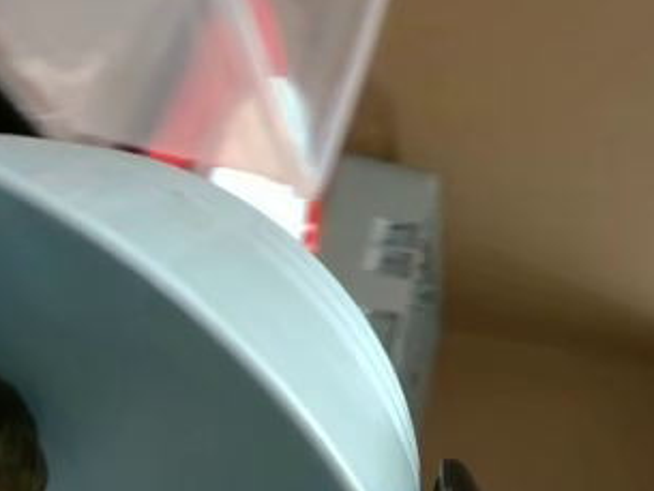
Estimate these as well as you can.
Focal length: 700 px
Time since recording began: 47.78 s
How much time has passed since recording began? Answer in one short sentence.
47.78 s have passed since recording began.
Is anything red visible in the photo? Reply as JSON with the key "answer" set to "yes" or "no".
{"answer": "yes"}
what is distance of the spot at column 37, row 369 to the camera
Roughly 0.136 m.
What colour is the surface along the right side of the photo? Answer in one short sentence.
The surface along the right side is brown.
what is distance of the spot at column 384, row 76 to the camera
Roughly 0.704 m.
Is the spot at column 616, row 417 more in the foreground than the bowl at column 125, row 374? Return a boolean.
False
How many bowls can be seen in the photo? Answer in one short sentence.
There is one bowl.
